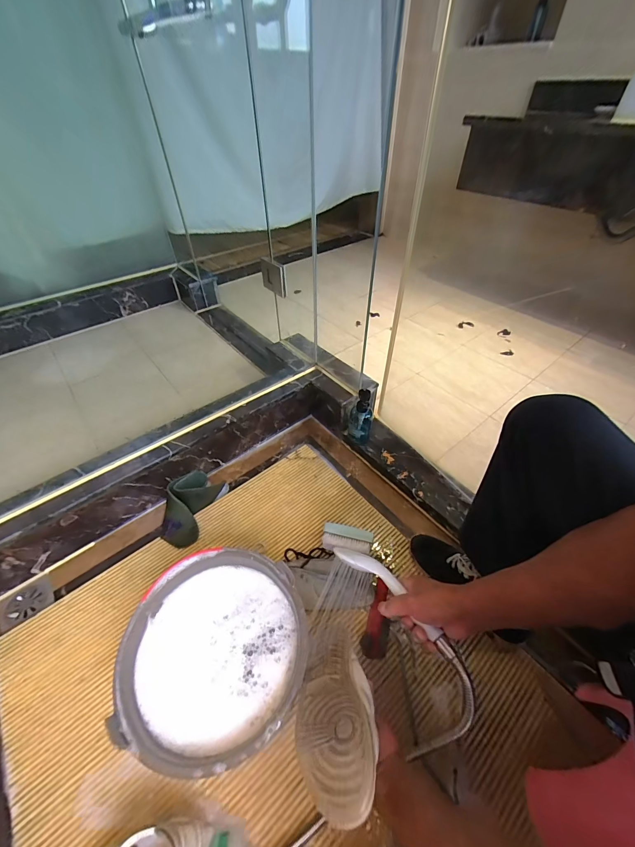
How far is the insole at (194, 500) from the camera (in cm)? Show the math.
Edge pixels: (206, 474), (164, 541)
Real size ≈ 19.9 cm
Size in pixels = √((206 - 164)² + (541 - 474)²) = 79 px
Focal length ≈ 320 px
Depth = focal length × real size / size in pixels = 320 × 19.9 / 79 = 80.6 cm
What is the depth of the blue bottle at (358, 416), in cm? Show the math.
Edge pixels: (367, 389), (355, 443)
Real size ≈ 15.3 cm
Size in pixels = √((367 - 355)² + (443 - 389)²) = 55 px
Depth = focal length × real size / size in pixels = 320 × 15.3 / 55 = 89.0 cm
